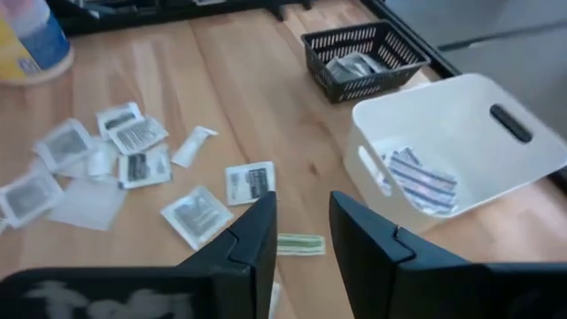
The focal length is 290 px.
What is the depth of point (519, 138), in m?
0.324
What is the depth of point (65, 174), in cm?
32.0
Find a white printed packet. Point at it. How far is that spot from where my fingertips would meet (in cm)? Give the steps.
Where the fingertips would meet: at (309, 206), depth ≈ 10.9 cm
White printed packet: at (251, 177), depth ≈ 33.3 cm
Forward = object depth - fingertip depth = 33.3 - 10.9 = 22.4 cm
Right of the fingertips ≈ -4.6 cm
Down from the fingertips ≈ 0.5 cm
Straight-line distance = sqrt(forward^2 + right^2 + down^2) = sqrt(22.4^2 + (-4.6)^2 + 0.5^2) = 22.9 cm
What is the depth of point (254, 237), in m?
0.070
